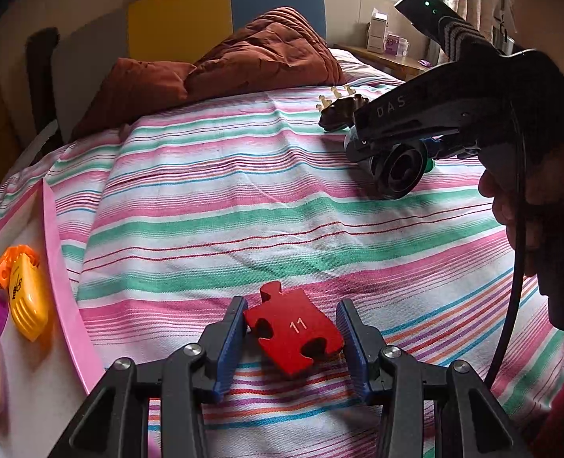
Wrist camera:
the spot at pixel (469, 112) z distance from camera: 3.0 in.
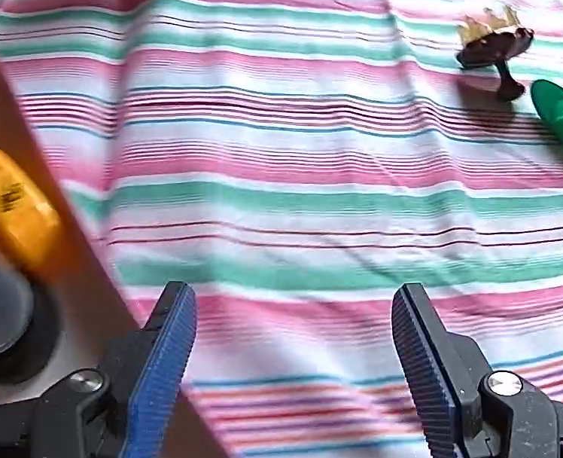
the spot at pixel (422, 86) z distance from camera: 11.7 in.
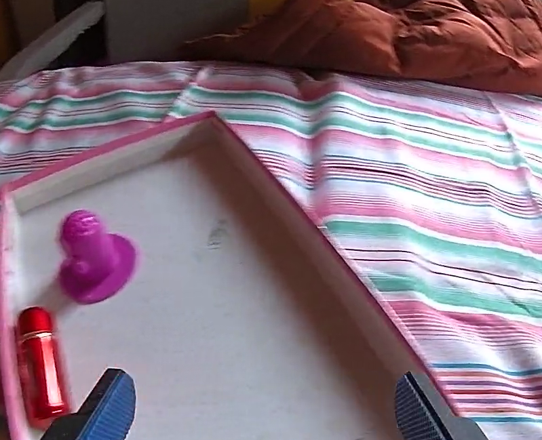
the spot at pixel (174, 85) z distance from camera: 17.4 in.
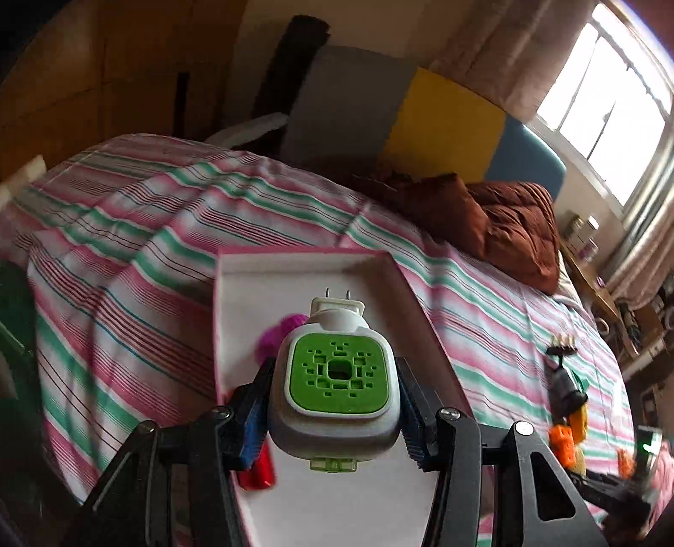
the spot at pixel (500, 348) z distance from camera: 11.4 in.
